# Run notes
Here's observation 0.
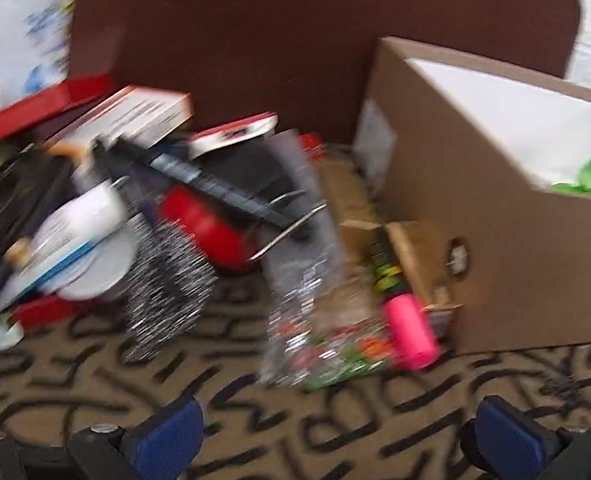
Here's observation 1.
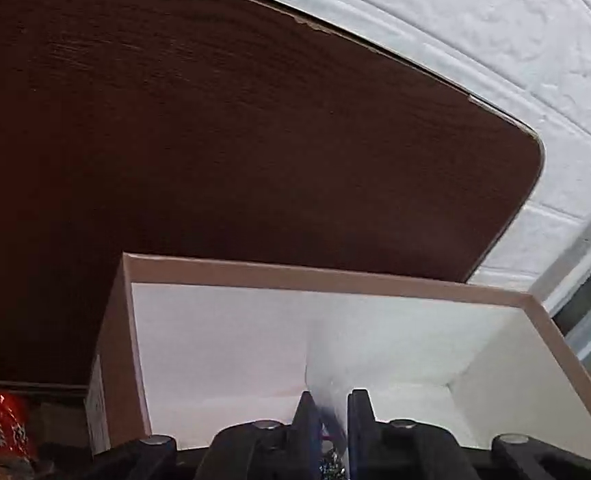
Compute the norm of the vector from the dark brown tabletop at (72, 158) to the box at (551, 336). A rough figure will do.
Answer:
330mm.
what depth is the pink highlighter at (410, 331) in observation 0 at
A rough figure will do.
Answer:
270mm.
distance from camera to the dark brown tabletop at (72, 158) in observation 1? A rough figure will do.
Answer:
183mm.
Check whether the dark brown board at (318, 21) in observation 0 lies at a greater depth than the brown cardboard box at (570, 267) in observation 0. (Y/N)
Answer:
Y.
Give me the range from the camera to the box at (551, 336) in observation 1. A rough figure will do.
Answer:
335mm.
